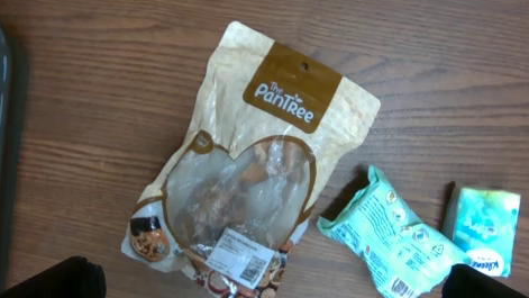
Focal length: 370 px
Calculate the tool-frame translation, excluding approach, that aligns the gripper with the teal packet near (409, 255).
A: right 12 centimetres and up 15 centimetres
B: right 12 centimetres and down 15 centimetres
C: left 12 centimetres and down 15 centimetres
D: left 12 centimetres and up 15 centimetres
B: right 12 centimetres and down 15 centimetres
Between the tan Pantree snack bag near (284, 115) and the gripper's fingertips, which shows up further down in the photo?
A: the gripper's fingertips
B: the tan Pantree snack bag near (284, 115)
A: the gripper's fingertips
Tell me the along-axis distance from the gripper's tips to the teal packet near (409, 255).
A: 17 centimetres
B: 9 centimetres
A: 17 centimetres
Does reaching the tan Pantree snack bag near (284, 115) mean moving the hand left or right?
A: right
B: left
A: right
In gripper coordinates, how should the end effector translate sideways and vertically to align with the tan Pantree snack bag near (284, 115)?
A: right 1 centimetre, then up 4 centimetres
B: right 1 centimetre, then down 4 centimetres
B: right 1 centimetre, then down 4 centimetres
